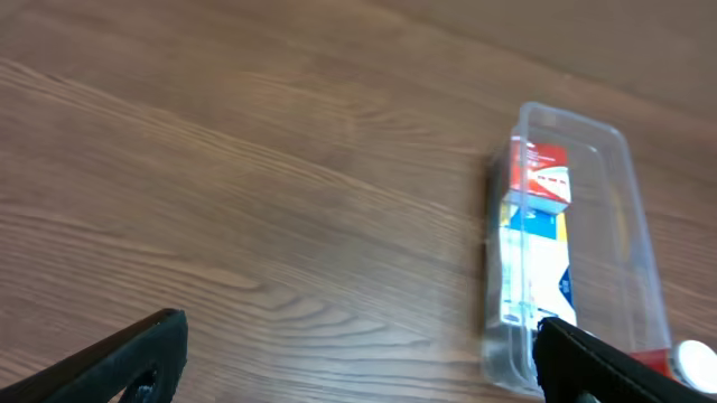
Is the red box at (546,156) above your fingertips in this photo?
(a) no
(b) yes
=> (b)
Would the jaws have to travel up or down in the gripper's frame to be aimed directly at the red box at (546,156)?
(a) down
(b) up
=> (a)
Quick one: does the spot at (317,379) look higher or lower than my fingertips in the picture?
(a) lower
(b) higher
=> (a)
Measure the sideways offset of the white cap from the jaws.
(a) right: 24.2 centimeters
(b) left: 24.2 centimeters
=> (a)
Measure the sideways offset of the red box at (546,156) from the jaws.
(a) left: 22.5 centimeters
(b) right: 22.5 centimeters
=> (b)
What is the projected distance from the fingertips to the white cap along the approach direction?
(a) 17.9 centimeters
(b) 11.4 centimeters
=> (b)
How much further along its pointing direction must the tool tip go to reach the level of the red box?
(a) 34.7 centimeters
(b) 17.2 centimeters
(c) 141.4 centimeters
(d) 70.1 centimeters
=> (a)
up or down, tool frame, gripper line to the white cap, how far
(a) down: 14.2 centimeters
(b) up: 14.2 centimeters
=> (a)
